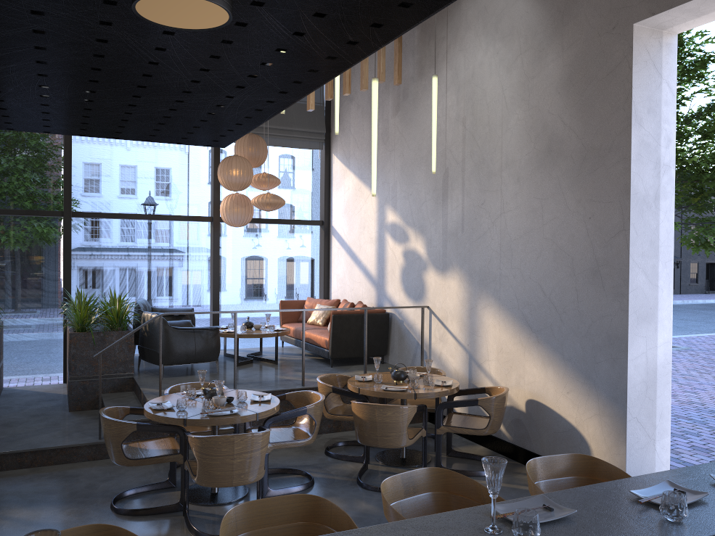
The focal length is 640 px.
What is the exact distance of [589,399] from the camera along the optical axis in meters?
5.43

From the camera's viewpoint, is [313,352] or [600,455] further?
[313,352]

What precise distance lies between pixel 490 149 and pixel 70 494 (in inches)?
198

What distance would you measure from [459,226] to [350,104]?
362 cm

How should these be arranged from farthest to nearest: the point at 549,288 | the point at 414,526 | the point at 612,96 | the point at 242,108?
the point at 549,288, the point at 612,96, the point at 414,526, the point at 242,108

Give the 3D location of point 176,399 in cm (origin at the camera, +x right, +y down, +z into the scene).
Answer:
(-153, 111, 546)

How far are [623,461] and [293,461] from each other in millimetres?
2954

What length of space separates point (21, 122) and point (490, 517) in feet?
6.06

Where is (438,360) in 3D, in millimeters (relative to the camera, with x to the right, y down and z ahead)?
(957, 1085, 7570)

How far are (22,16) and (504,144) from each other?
5.96 m

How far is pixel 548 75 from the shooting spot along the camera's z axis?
5.89 meters

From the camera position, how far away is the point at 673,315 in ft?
82.2

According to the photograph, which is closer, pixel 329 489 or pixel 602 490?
pixel 602 490

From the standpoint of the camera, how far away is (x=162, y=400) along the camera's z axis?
5.43 meters

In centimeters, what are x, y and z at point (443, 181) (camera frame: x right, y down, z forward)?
(100, -101, 750)

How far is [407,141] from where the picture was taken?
826 centimetres

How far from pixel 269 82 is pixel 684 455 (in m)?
6.89

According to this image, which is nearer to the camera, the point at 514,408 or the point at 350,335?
the point at 514,408

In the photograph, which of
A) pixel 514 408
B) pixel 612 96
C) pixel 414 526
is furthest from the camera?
pixel 514 408

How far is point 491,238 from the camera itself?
6663 mm

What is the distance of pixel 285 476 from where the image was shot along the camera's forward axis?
5.76 meters

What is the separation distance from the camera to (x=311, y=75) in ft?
3.87

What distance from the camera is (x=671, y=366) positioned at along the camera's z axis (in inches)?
207
